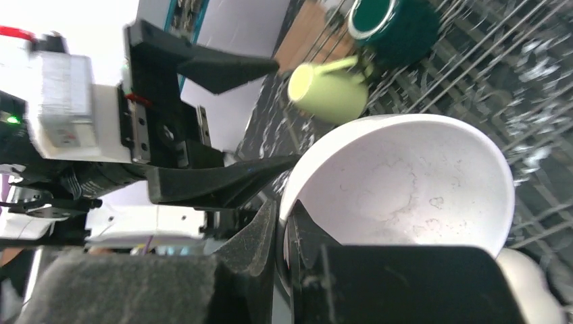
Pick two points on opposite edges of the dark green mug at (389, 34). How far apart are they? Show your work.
True size ~ 11.1 cm
Opposite edges: (350, 34), (438, 34)
Size in the image = 438 - 350 = 88 px
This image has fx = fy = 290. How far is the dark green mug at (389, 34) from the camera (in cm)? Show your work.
Distance = focal length * true size / size in the image = 290 * 11.1 / 88 = 36.6 cm
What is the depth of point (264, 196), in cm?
67.2
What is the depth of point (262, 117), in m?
0.74
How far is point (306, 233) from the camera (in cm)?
9.4
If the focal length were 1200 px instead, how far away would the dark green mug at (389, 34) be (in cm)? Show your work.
Distance = focal length * true size / size in the image = 1200 * 11.1 / 88 = 151.4 cm
